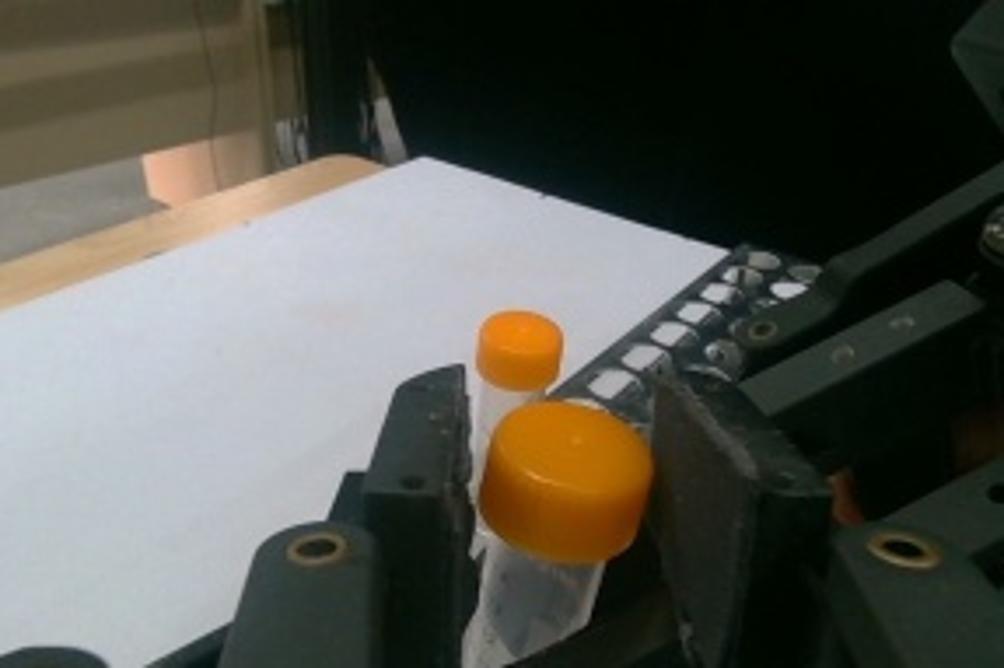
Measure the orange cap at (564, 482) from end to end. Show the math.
Actual size ≈ 2.1 cm
Edges: (486, 463), (645, 503)
Size in the image = √((645 − 486)² + (503 − 463)²) = 164 px
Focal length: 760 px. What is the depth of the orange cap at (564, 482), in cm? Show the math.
Depth = focal length × actual size / size in the image = 760 × 2.1 / 164 = 9.7 cm
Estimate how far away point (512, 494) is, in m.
0.093
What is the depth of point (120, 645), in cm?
25.4
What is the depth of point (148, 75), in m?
1.544
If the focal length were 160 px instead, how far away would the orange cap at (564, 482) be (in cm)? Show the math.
Depth = focal length × actual size / size in the image = 160 × 2.1 / 164 = 2.0 cm
